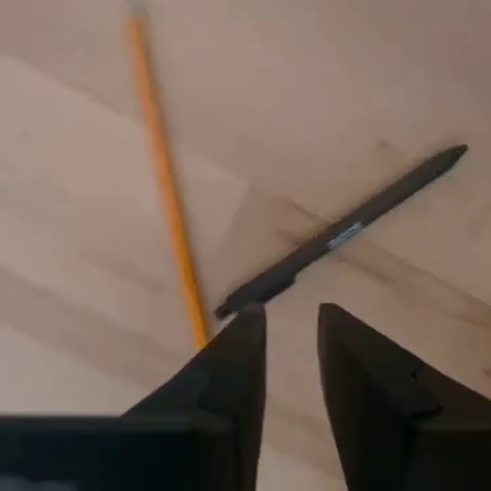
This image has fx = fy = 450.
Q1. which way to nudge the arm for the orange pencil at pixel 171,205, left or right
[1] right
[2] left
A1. 2

